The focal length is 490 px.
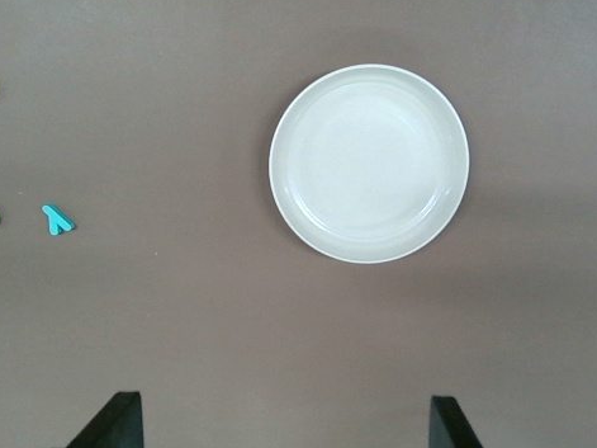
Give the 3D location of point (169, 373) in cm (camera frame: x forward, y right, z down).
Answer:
(57.7, -15.0, 17.5)

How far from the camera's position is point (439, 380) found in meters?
0.567

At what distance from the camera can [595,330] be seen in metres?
0.542

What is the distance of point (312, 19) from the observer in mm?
469

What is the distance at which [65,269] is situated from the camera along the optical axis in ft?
1.791

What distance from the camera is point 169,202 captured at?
0.522 metres

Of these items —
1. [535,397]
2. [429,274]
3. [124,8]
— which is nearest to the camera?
[124,8]

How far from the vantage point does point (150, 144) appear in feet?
1.659

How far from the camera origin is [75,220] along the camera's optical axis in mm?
530

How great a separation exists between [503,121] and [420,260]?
0.552ft

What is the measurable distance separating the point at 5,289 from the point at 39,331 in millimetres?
59

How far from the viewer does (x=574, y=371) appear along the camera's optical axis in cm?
55.7

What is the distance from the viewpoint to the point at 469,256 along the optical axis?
0.526 metres

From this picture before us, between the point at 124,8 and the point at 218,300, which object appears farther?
the point at 218,300

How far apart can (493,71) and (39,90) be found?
0.449m

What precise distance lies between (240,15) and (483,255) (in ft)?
1.151

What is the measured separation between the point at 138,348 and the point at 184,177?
0.209 meters

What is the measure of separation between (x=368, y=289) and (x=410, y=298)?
4.8cm

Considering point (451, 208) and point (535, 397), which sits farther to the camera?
point (535, 397)

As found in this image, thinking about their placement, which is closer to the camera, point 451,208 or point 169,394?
point 451,208

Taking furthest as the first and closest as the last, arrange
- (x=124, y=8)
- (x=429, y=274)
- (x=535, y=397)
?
(x=535, y=397) > (x=429, y=274) > (x=124, y=8)

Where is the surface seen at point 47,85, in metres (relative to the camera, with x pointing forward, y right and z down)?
(0.493, -0.247, -0.136)

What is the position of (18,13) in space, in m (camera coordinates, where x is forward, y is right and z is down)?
(0.476, -0.265, -0.200)
